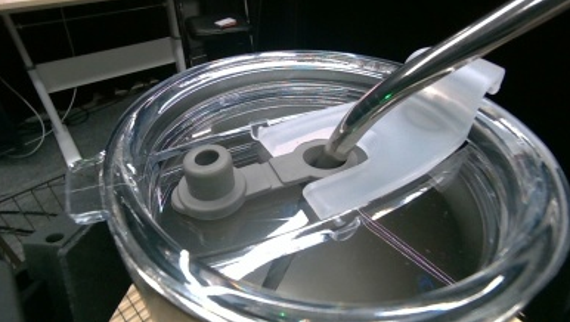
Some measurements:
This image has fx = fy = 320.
<question>Camera distance of the spot at [49, 133] in m?</question>
<answer>1.75</answer>
<question>Does the spot at [6, 124] lie beyond 3 meters of the camera?</question>
<answer>no</answer>
<question>Distance of the spot at [157, 73] from the lens in m?</question>
<answer>2.15</answer>
<question>Given 0.7 meters, is the spot at [74, 95] nearer the camera than that?</question>
<answer>no</answer>
<question>depth of the spot at [24, 25]
(Unit: m)</question>
<answer>1.43</answer>
<question>So how far is the spot at [157, 73] from the spot at [89, 77] in m?</question>
<answer>0.50</answer>
